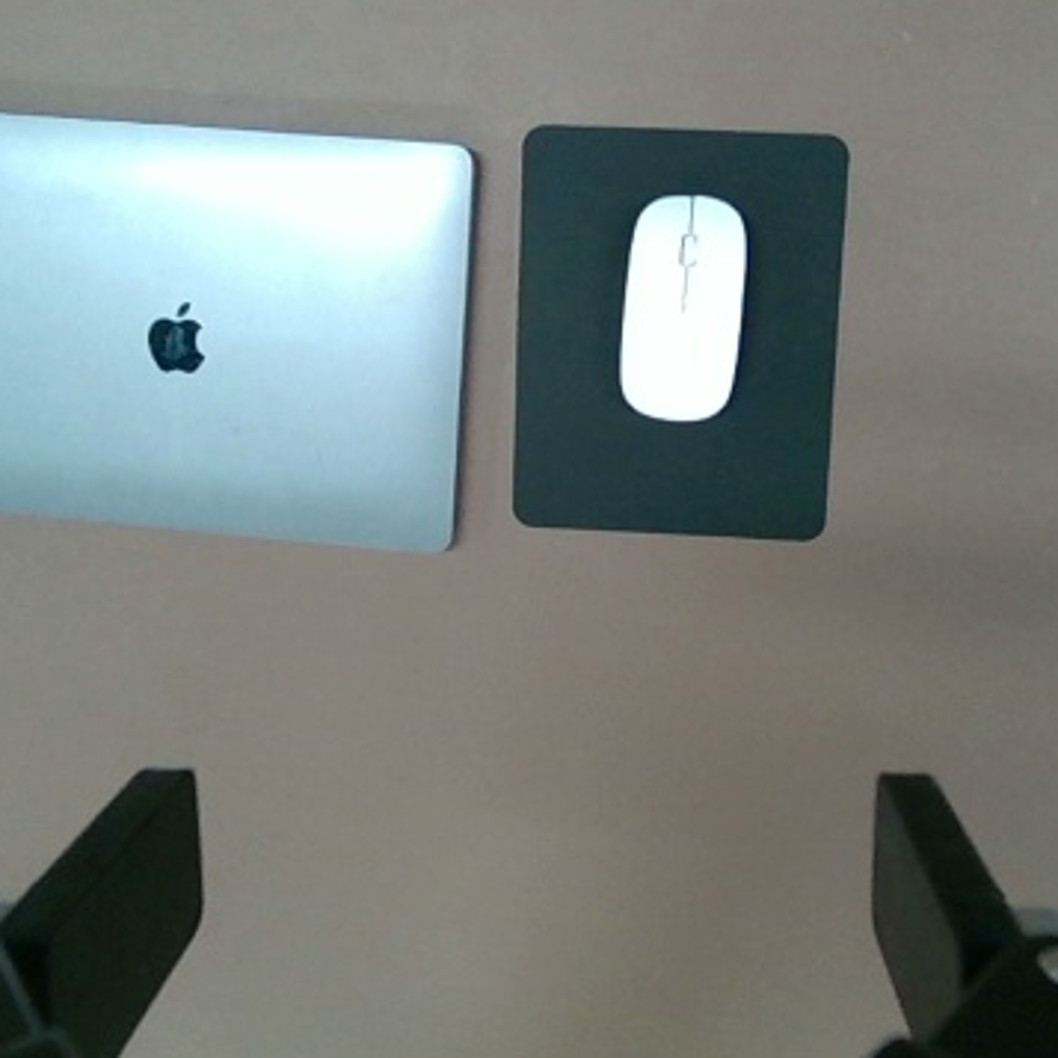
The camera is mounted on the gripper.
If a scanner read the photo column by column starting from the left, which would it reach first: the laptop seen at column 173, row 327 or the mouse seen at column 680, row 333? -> the laptop
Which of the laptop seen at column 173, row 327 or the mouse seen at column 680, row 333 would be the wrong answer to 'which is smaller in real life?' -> the laptop
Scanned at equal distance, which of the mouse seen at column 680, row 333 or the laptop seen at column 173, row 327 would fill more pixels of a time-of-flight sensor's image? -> the laptop
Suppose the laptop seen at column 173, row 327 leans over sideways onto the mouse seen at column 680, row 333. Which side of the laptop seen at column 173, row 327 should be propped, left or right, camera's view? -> right
